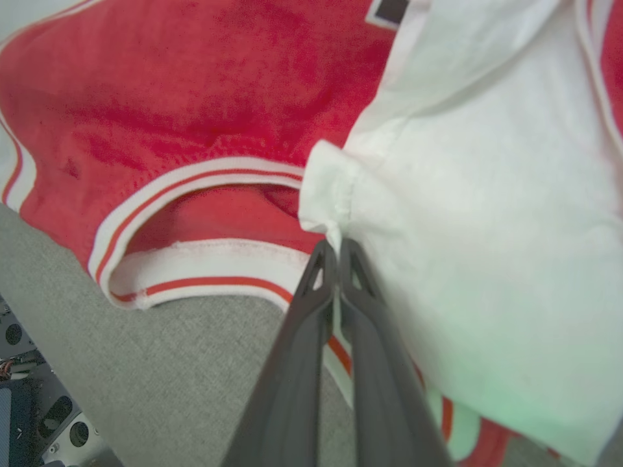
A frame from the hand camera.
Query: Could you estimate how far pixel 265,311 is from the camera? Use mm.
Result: about 128mm
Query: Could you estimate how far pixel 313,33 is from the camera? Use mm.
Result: about 101mm
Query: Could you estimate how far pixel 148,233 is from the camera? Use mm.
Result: about 135mm
